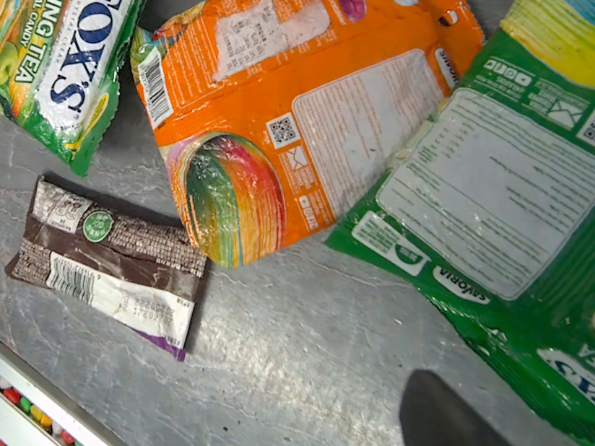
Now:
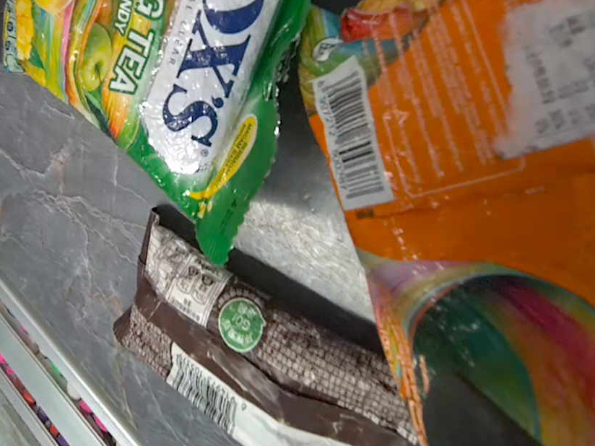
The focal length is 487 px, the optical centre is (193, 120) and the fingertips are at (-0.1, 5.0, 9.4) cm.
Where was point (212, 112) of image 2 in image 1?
[81, 91]
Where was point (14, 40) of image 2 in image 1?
out of view
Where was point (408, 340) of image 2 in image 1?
[184, 187]
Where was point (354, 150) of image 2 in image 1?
[156, 94]
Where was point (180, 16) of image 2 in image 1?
[63, 34]
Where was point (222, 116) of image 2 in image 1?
[87, 93]
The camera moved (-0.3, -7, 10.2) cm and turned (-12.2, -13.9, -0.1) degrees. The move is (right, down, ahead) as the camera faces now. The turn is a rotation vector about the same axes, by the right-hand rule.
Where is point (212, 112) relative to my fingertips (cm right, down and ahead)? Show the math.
In image 1: (81, 91)
Lens distortion: small
Corrected for the turn = (81, 91) rotated by (12.2, 13.9, 0.1) degrees = (200, -14)
Parallax in y = -14 - 112 = -126 px
Pixels from centre = -14 - 120 = -134 px
Depth = (focal length * move down - pixels from centre * move ahead) / parallax = (487 * (-7) - (-134) * 10.2) / (-126) = (-3409 - (-1366.8)) / (-126) = -2042.2 / (-126) = 16.2 cm
Right of the camera = (x - centre x) * depth / focal length = (212 - 193) * 16.2 / 487 = 0.6 cm
Down from the camera = (y - centre y) * depth / focal length = (112 - 120) * 16.2 / 487 = -0.3 cm
From the fingertips = (right, down, depth) - fingertips = (0.6, -0.3, 16.2) - (-0.1, 5.0, 9.4) = (0.7, -5.3, 6.8) cm
If I closed now, would that point be between the fingertips? no
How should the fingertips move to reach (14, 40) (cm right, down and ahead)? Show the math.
In image 1: out of view, so can't triangulate
Depth ≈ 22.2 cm
Right of the camera ≈ -8.2 cm
Down from the camera ≈ -3.5 cm
From the fingertips = (right, down, depth) - fingertips = (-8.2, -3.5, 22.2) - (-0.1, 5.0, 9.4) = (-8.1, -8.5, 12.8) cm
If I closed now, would that point be between the fingertips? no
